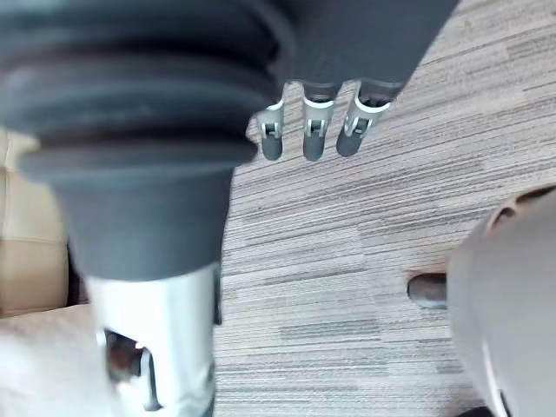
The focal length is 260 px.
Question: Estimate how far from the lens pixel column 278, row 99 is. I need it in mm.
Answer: About 72 mm.

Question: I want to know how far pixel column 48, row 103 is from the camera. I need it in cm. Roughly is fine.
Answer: About 5 cm.

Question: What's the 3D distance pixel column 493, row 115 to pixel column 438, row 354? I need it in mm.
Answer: About 486 mm.

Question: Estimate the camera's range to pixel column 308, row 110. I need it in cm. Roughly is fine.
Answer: About 14 cm.

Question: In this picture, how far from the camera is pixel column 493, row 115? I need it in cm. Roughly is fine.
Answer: About 51 cm.

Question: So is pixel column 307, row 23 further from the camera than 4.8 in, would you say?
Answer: No.

